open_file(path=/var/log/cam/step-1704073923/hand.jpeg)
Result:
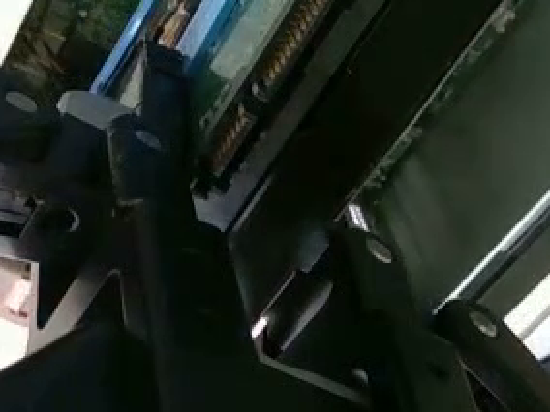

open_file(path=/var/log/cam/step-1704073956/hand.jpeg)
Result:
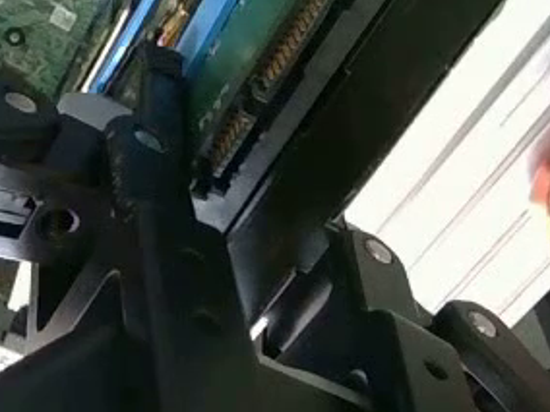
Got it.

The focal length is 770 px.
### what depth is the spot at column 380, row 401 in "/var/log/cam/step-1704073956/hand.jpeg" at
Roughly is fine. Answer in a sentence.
The spot at column 380, row 401 in "/var/log/cam/step-1704073956/hand.jpeg" is at a depth of 0.09 m.

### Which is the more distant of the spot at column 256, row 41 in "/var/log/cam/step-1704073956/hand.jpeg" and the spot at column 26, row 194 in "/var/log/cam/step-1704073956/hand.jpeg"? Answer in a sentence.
For the spot at column 256, row 41 in "/var/log/cam/step-1704073956/hand.jpeg" versus the spot at column 26, row 194 in "/var/log/cam/step-1704073956/hand.jpeg", the deeper object is the spot at column 256, row 41 in "/var/log/cam/step-1704073956/hand.jpeg".

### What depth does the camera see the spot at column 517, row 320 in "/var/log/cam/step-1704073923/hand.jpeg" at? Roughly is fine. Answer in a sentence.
From the lens, the spot at column 517, row 320 in "/var/log/cam/step-1704073923/hand.jpeg" is about 0.63 m away.

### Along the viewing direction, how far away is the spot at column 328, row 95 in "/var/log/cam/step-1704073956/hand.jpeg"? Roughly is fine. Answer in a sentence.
The picture puts the spot at column 328, row 95 in "/var/log/cam/step-1704073956/hand.jpeg" at a depth of 0.12 m.

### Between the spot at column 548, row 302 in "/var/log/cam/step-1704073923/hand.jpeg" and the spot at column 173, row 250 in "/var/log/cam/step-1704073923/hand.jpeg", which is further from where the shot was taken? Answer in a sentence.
Comparing the spot at column 548, row 302 in "/var/log/cam/step-1704073923/hand.jpeg" and the spot at column 173, row 250 in "/var/log/cam/step-1704073923/hand.jpeg", the more distant object is the spot at column 548, row 302 in "/var/log/cam/step-1704073923/hand.jpeg".

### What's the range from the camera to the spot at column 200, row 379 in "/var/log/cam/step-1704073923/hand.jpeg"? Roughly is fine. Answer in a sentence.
Relative to the camera, the spot at column 200, row 379 in "/var/log/cam/step-1704073923/hand.jpeg" sits at a depth of 0.08 m.

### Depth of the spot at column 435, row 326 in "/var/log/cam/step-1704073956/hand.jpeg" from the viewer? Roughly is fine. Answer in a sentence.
The range from the camera to the spot at column 435, row 326 in "/var/log/cam/step-1704073956/hand.jpeg" is 0.12 m.

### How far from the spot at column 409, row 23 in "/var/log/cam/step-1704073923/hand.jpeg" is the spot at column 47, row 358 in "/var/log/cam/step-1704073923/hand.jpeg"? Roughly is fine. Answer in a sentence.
The spot at column 47, row 358 in "/var/log/cam/step-1704073923/hand.jpeg" and the spot at column 409, row 23 in "/var/log/cam/step-1704073923/hand.jpeg" are 0.07 m apart.

